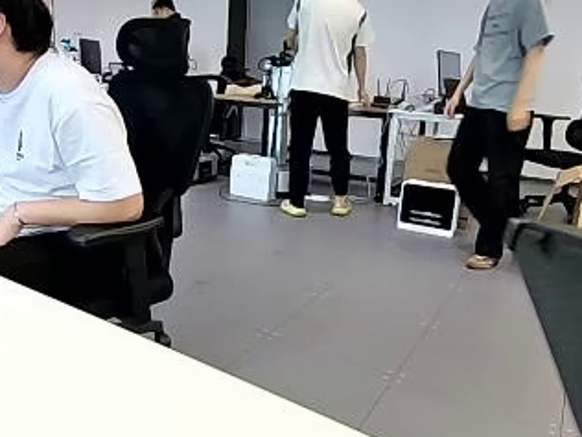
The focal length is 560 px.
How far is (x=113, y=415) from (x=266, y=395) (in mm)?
123

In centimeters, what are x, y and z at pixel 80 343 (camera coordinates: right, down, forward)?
(-20.3, 12.0, 54.2)

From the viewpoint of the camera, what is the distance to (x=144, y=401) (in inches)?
18.38

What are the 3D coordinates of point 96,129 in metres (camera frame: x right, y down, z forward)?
(-0.385, -0.175, 1.078)

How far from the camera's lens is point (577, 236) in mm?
82

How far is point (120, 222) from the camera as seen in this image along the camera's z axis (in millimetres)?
1159

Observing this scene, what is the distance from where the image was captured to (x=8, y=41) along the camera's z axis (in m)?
1.039

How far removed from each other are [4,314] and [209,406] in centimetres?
27.3

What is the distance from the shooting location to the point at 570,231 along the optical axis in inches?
3.38

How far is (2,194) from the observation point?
3.956ft

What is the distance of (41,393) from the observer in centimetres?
46.7

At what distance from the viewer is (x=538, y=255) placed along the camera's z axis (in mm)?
92

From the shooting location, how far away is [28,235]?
1190 millimetres

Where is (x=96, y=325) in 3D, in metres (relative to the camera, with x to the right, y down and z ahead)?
(-0.201, 0.109, 0.578)

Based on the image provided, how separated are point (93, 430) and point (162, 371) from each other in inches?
3.39
